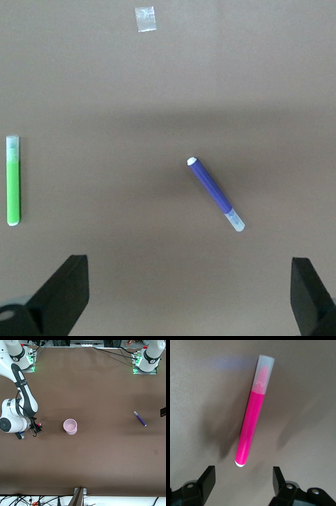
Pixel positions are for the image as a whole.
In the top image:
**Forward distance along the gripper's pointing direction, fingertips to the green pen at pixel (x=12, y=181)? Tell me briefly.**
Estimated 31.6 centimeters.

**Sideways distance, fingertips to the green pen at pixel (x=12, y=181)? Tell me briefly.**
It's 27.3 centimeters left.

